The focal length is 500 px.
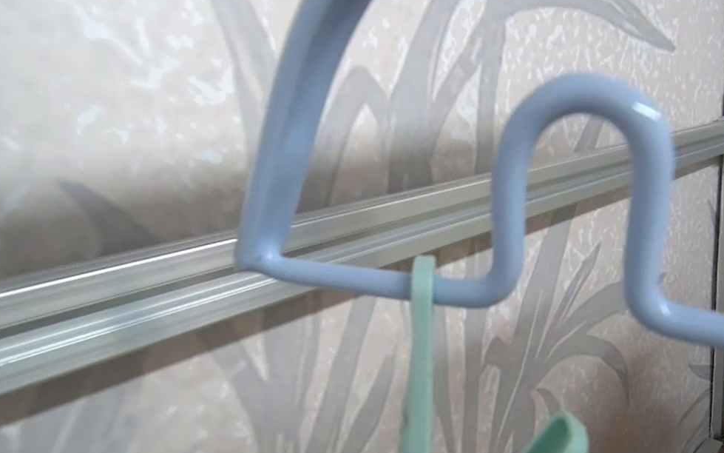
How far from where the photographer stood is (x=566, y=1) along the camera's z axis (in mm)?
403

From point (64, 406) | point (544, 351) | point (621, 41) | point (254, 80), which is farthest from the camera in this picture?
point (621, 41)

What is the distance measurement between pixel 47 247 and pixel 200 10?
0.372 feet

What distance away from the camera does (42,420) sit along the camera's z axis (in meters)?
0.201

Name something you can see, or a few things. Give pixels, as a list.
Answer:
- blue hanger (288, 92)

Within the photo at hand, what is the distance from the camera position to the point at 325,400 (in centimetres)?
27.9

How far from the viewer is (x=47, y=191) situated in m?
0.206

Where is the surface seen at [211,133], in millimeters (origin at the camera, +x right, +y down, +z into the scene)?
(-67, -37, 243)

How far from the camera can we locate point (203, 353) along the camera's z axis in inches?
9.42

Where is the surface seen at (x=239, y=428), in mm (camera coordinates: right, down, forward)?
(-61, 97, 249)

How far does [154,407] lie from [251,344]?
0.166ft

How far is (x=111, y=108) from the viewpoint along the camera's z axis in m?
0.220

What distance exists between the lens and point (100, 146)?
0.217 m

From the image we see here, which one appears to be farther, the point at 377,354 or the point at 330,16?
the point at 377,354

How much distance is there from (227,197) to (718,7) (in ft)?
2.013

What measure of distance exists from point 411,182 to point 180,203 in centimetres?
13.8

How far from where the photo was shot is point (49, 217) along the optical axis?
20.6 cm

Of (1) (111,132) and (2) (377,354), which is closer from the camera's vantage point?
(1) (111,132)
